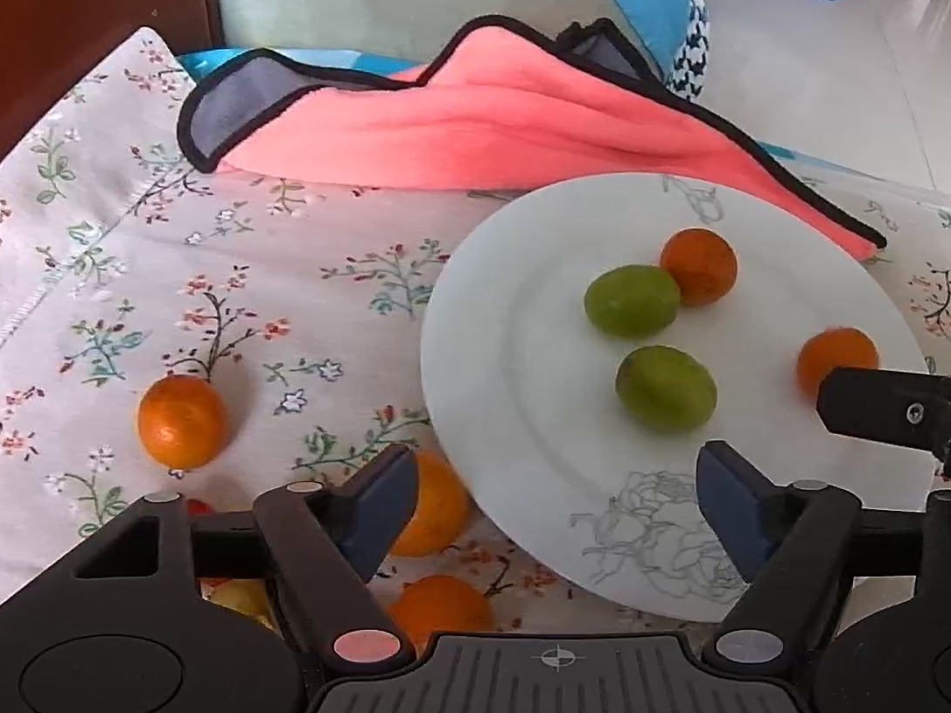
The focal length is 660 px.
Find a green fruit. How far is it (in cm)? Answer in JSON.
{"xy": [668, 390], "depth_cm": 21.4}
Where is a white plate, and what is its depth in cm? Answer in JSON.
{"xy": [595, 493], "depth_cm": 20.5}
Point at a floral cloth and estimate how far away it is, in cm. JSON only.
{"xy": [100, 268], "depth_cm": 24.2}
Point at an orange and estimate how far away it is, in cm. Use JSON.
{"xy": [182, 418], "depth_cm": 18.0}
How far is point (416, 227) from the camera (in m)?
0.286
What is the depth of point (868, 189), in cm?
35.9
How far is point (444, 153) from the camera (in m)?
0.296
